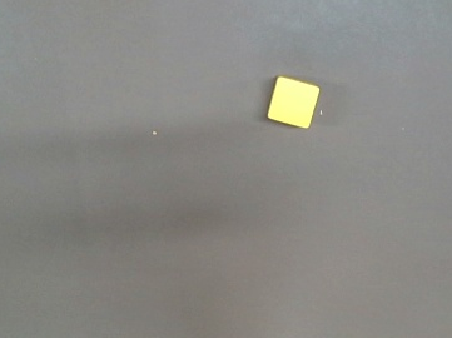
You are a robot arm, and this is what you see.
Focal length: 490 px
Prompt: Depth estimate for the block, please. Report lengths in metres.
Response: 0.561 meters

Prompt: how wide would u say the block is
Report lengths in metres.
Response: 0.053 meters

